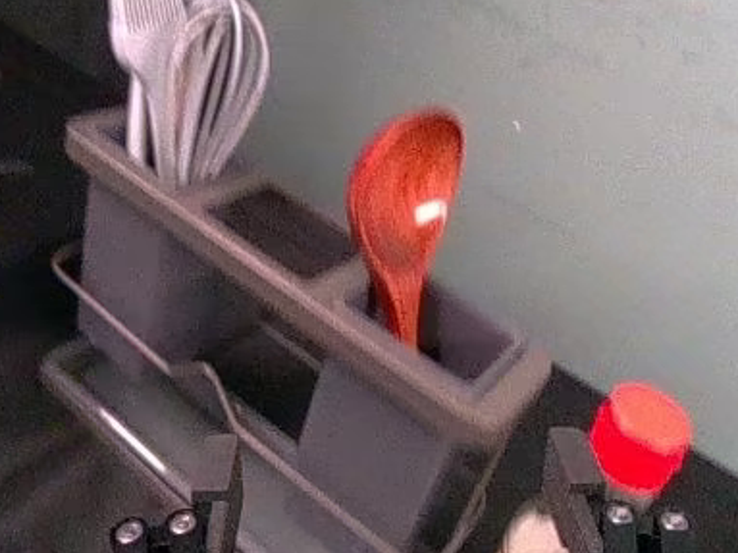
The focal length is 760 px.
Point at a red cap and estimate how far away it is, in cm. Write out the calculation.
Position in the image: (640, 430)
Endpoints: (616, 484), (662, 393)
Apparent span = √((662 − 616)² + (484 − 393)²) = 102 px
Actual span ≈ 3.7 cm
Distance = focal length × actual span ÷ apparent span = 760 × 3.7 ÷ 102 = 27.6 cm
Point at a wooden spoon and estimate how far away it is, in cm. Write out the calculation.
Position in the image: (405, 176)
Endpoints: (375, 294), (421, 111)
Apparent span = √((421 − 375)² + (294 − 111)²) = 189 px
Actual span ≈ 7.4 cm
Distance = focal length × actual span ÷ apparent span = 760 × 7.4 ÷ 189 = 29.8 cm
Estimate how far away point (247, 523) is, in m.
0.371
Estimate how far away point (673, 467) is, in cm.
25.5
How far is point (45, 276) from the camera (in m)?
0.501
